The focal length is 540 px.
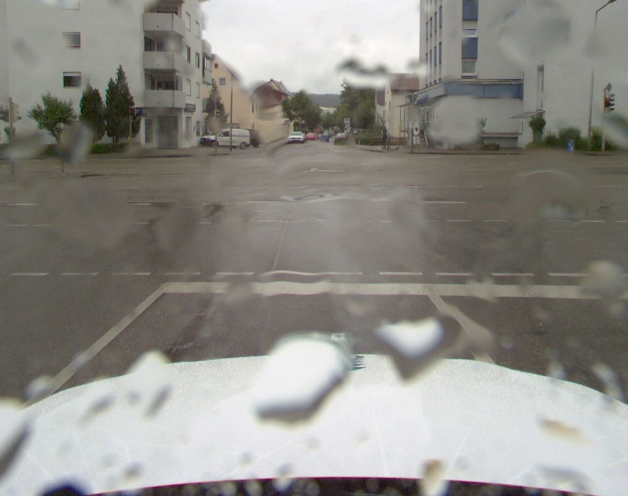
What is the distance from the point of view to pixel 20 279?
7.06m

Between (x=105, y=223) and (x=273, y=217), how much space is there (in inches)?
146

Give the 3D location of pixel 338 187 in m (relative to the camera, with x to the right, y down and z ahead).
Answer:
(0.83, -2.07, 18.05)

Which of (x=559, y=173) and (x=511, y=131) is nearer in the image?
(x=559, y=173)

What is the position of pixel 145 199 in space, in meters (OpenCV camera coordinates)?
(-5.11, -1.48, 16.19)

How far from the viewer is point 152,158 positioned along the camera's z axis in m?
31.4

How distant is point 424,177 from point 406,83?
5885 cm

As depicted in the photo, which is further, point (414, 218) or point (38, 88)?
point (38, 88)

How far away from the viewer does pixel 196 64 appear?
1795 inches

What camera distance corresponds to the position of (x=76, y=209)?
14.8m

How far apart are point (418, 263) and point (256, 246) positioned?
110 inches

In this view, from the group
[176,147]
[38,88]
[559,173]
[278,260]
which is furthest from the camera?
[176,147]

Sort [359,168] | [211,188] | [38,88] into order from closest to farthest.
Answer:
[211,188]
[359,168]
[38,88]

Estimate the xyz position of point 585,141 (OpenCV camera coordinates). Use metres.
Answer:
(16.26, -6.30, 31.59)

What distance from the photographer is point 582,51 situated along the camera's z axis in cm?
3221

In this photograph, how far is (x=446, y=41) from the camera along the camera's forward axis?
124ft

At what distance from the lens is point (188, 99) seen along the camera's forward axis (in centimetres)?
4320

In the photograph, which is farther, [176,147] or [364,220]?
[176,147]

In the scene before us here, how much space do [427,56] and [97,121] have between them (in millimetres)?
29217

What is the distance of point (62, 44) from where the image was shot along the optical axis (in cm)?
3579

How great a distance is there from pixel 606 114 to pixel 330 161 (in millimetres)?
16467

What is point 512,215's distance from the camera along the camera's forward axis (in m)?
12.3

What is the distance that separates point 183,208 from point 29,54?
1177 inches
